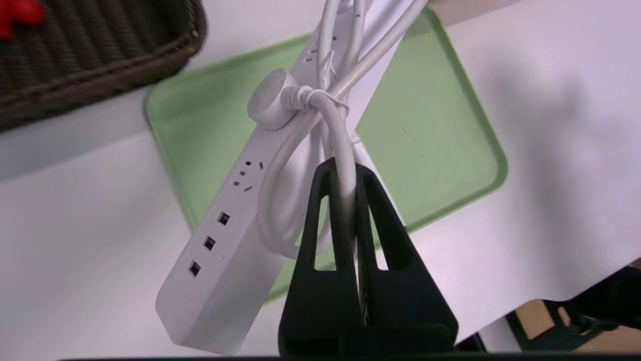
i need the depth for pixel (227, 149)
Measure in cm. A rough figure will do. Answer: Estimated at 37 centimeters.
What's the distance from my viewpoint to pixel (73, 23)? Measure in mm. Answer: Maybe 356 millimeters.
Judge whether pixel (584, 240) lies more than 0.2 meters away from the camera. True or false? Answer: True
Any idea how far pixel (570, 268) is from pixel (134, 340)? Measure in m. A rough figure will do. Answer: That's roughly 0.53 meters.
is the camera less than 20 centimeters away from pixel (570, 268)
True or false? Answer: False
